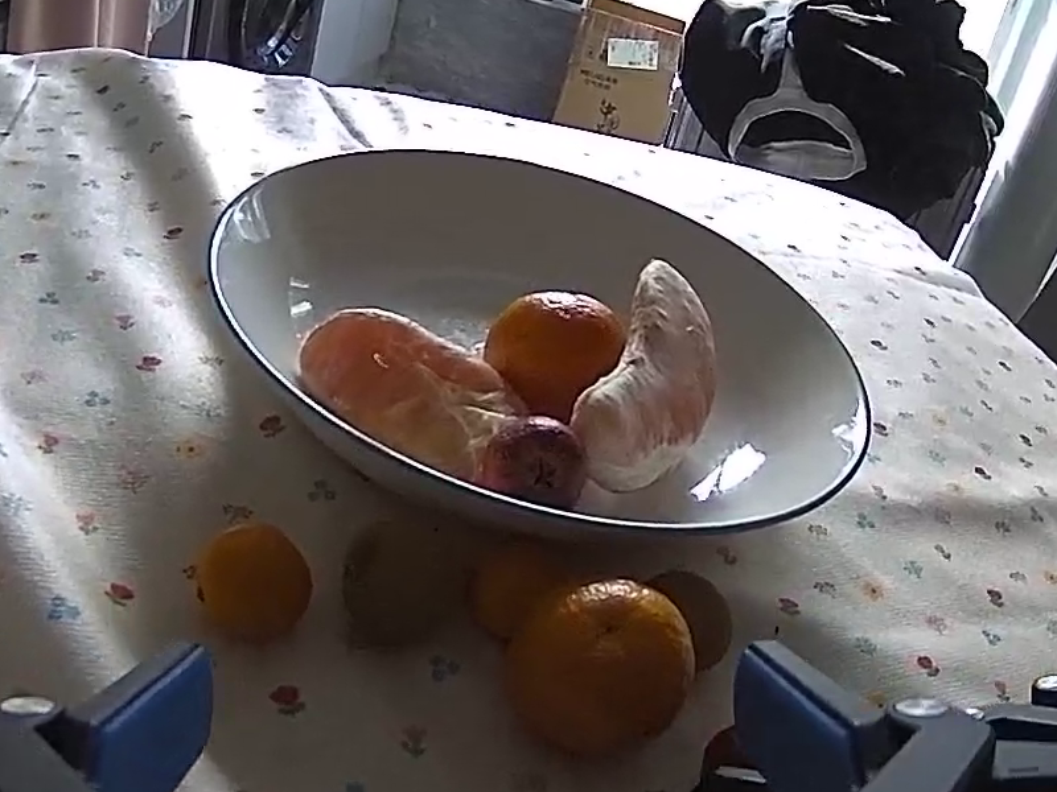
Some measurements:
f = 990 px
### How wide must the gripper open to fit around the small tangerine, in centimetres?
2.5 cm

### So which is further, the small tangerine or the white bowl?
the white bowl

